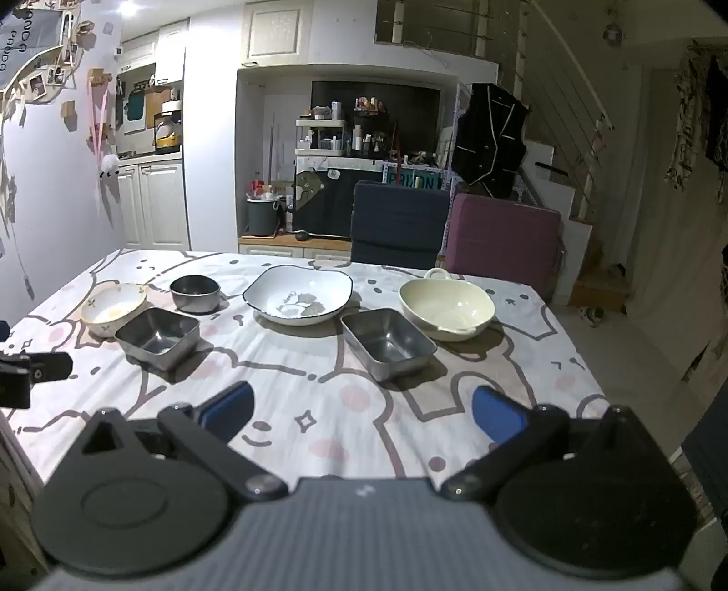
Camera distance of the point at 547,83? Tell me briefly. Roughly 5.1 ft.
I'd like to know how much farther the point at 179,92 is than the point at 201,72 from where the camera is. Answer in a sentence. The point at 179,92 is farther by 1.0 ft.
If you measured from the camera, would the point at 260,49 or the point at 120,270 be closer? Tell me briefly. The point at 120,270, it seems.
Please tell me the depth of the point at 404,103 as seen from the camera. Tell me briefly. Maybe 6.8 ft.
